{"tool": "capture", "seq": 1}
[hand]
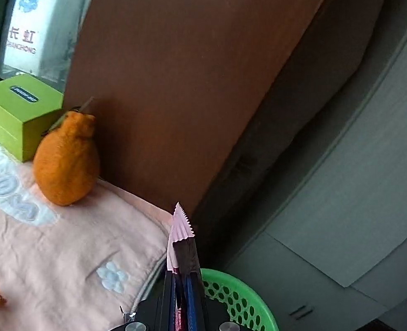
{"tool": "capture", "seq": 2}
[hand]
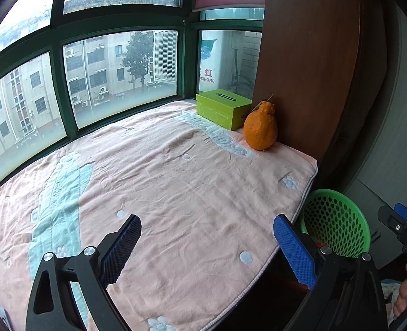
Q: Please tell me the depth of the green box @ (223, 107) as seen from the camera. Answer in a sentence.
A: Its depth is about 553 mm.
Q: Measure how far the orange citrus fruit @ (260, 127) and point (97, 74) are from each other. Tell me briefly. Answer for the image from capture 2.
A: Roughly 648 mm.
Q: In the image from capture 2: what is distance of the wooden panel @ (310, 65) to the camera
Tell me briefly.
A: Around 331 mm.
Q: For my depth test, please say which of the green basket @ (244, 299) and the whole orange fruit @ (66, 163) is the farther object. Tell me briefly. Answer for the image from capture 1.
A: Farther: the green basket
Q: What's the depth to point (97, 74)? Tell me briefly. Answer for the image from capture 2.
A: 505 mm or so.
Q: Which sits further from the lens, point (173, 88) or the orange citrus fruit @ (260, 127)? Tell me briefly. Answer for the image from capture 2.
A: Farther: point (173, 88)
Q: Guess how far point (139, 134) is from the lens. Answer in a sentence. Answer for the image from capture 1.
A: I'd say 389 mm.
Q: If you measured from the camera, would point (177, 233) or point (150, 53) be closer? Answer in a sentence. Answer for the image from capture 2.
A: Point (177, 233) sits closer.
